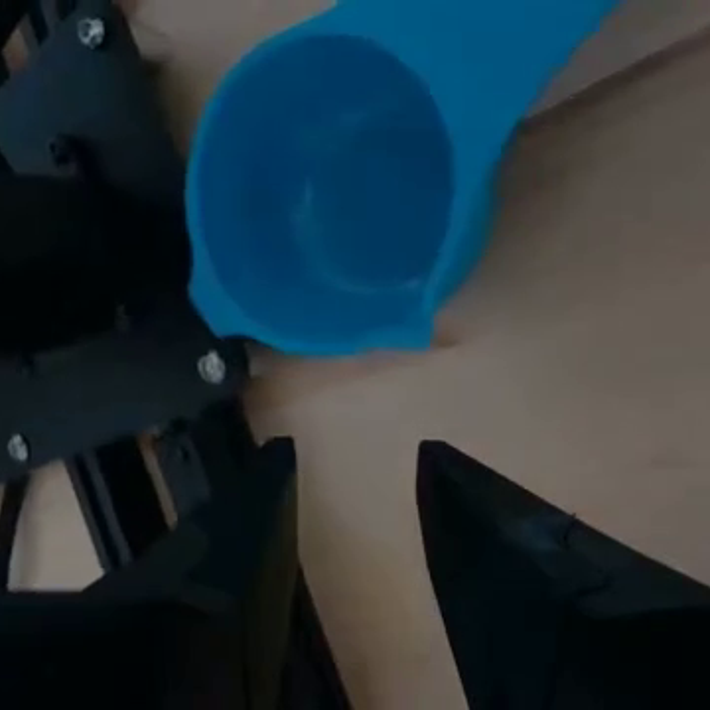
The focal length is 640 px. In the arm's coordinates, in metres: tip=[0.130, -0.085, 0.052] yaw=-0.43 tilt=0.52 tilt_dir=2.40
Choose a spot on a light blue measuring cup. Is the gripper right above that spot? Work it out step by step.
Light blue measuring cup: pixel (334, 188)
Spot straight below the gripper: (479, 384)
Error right in the picture ≈ -0.037 m
Error up in the picture ≈ 0.052 m
Picture right, in the arm's axes = (cos(yaw), sin(yaw)) = (cos(-0.43), sin(-0.43)) = (0.909, -0.417)
Picture up, in the arm's axes = (-sin(yaw), cos(yaw)) = (0.417, 0.909)
Move = error right * picture right + error up * picture up = -0.037 * (0.909, -0.417) + 0.052 * (0.417, 0.909) = (-0.012, 0.063) m
New position = tip + move = (0.130, -0.085) + (-0.012, 0.063) = (0.118, -0.022) m
Distance to move = sqrt((-0.012)^2 + 0.063^2) = 0.064 m
Lined up (within 0.02 m)? 0.064 >= 0.02, so no
